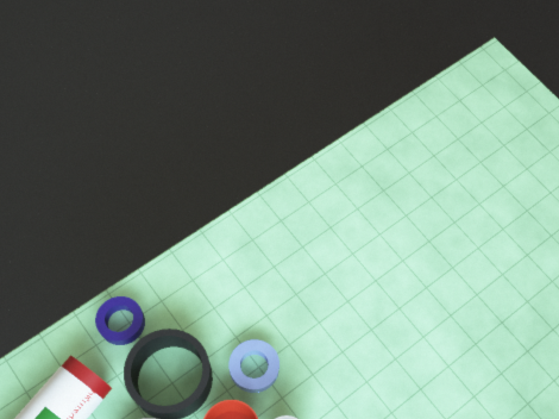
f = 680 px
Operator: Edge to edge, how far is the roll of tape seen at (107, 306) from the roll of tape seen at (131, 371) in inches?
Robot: 0.7 inches
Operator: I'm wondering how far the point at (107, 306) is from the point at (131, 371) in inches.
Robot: 3.7 inches
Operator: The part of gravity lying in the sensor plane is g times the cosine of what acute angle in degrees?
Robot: 64°
